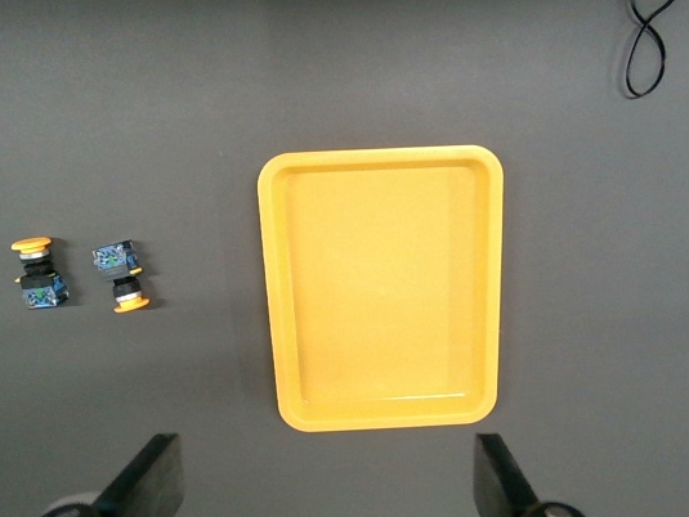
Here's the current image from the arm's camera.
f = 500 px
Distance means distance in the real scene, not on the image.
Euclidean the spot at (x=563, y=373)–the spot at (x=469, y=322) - 14.3 centimeters
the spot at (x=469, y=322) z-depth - 60.5 centimeters
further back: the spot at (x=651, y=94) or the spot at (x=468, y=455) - the spot at (x=468, y=455)
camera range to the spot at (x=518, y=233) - 58.3 centimeters
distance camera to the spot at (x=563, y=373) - 62.1 centimeters
